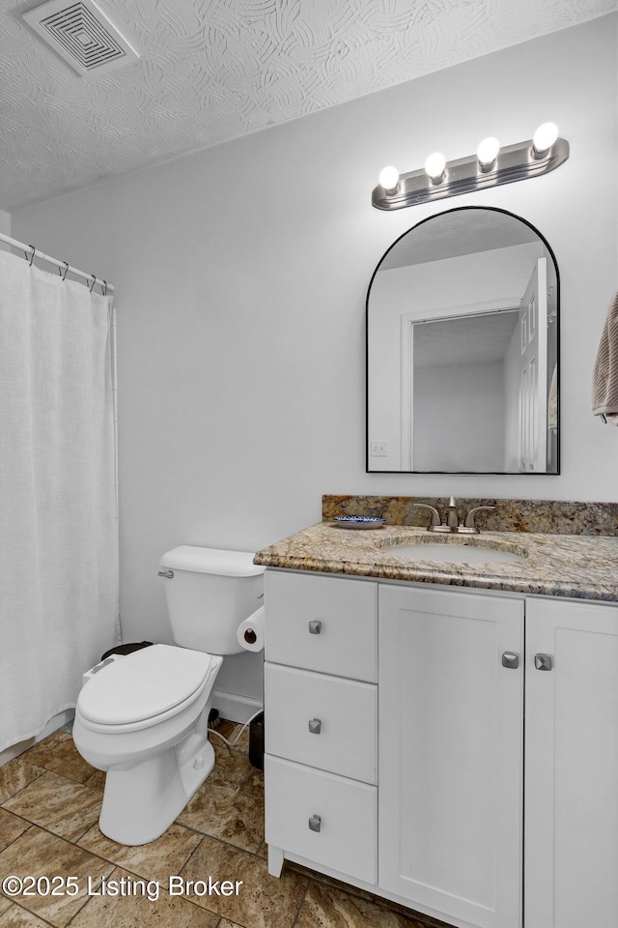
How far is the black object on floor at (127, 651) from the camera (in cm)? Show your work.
Edges: (102, 655), (153, 642)
True size ≈ 22.2 cm
Size in the image = sqrt((153 - 102)^2 + (655 - 642)^2) = 53 px
Focal length ≈ 450 px
Depth = focal length * true size / size in the image = 450 * 22.2 / 53 = 188.5 cm
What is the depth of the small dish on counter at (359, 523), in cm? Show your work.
Edges: (333, 522), (385, 522)
True size ≈ 17.6 cm
Size in the image = 385 - 333 = 52 px
Depth = focal length * true size / size in the image = 450 * 17.6 / 52 = 152.3 cm
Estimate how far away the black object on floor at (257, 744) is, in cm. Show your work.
Edges: (261, 711), (261, 771)
True size ≈ 21.9 cm
Size in the image = 771 - 711 = 60 px
Depth = focal length * true size / size in the image = 450 * 21.9 / 60 = 164.2 cm
